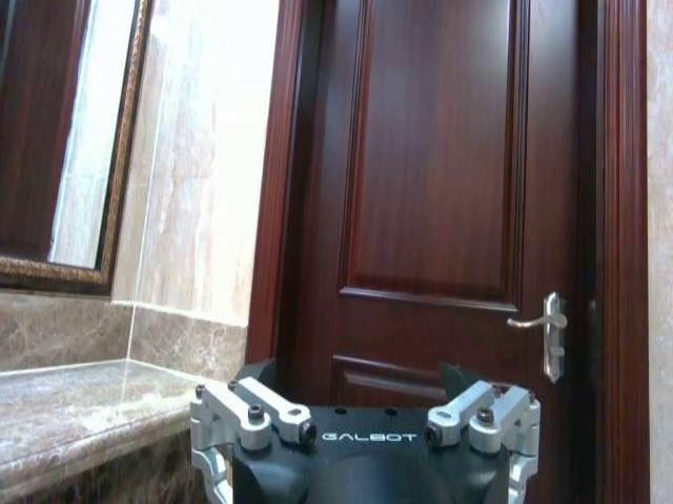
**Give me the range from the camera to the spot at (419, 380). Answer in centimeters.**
approximately 84.2 cm

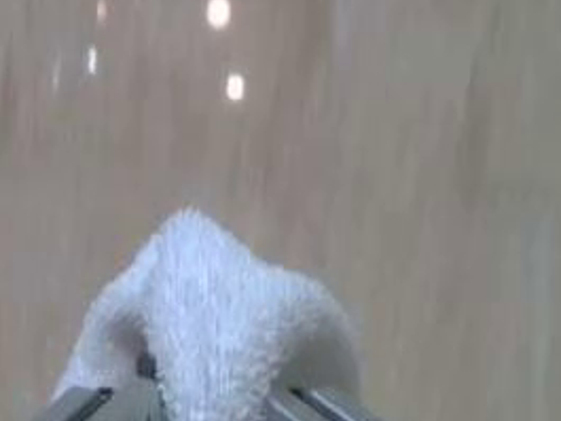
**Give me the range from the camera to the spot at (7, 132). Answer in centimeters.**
approximately 29.6 cm

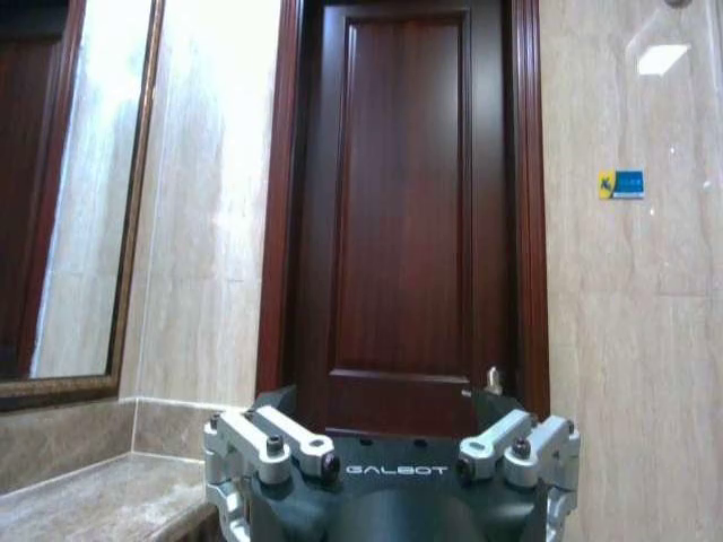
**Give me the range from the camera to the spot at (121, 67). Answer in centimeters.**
approximately 131.4 cm

